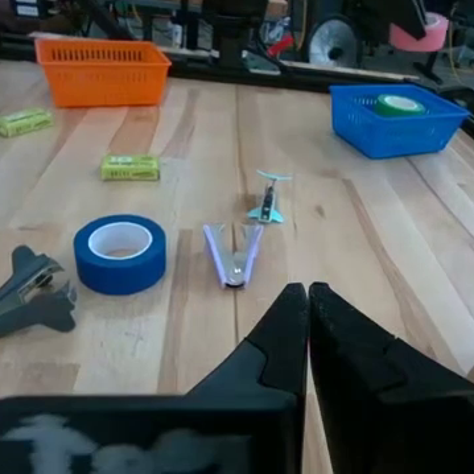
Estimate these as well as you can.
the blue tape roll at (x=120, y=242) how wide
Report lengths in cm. Probably around 5.6 centimeters.
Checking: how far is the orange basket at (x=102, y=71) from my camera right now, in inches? Estimated at 20.2 inches.
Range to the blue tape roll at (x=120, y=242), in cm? 29.7 centimeters, roughly.
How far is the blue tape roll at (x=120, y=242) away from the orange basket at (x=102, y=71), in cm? Best guess: 31.1 centimeters.
